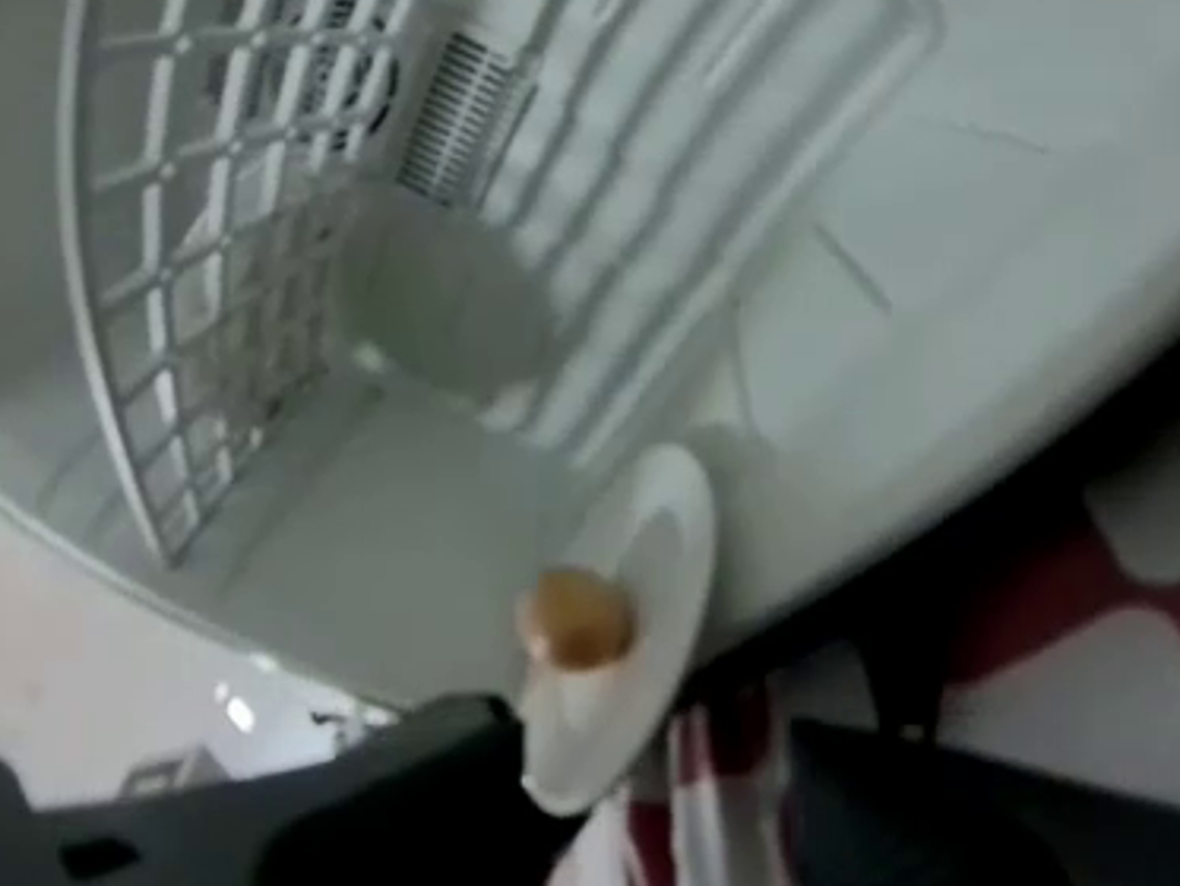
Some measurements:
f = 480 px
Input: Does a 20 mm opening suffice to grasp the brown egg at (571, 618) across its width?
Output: nope
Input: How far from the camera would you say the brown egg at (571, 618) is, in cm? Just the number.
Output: 16
